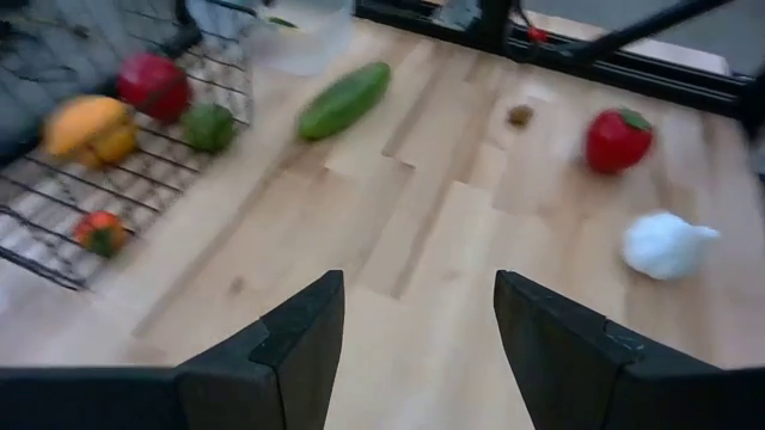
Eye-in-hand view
Prompt: If the robot picked up the cucumber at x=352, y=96, would it need to carry it left or right to reach the dark red apple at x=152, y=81?
Response: Left.

Prompt: Tell me if the gripper is on the right or left side of the garlic as shown in the photo.
Response: Left.

Prompt: Say right or left: where is the green fruit at x=208, y=121 relative to the gripper jaws in the photo?
Response: Left.

Prompt: To reach the dark red apple, which vertical direction in the picture must the garlic travel?
Response: Up.

